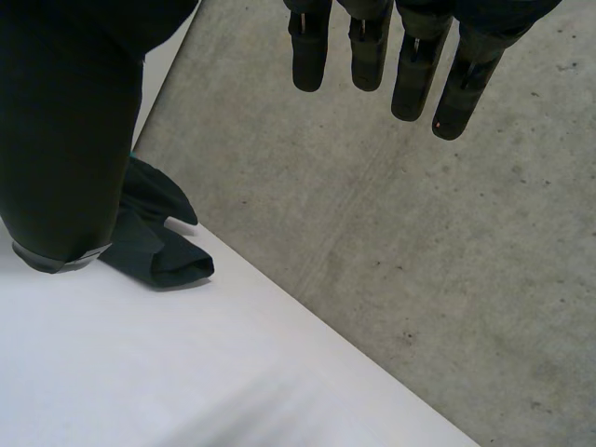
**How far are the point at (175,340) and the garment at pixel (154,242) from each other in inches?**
6.3

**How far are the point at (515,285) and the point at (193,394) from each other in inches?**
19.6

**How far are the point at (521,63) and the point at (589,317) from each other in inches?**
15.7

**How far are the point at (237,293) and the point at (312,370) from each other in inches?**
6.9

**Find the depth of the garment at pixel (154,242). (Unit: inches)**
20.4

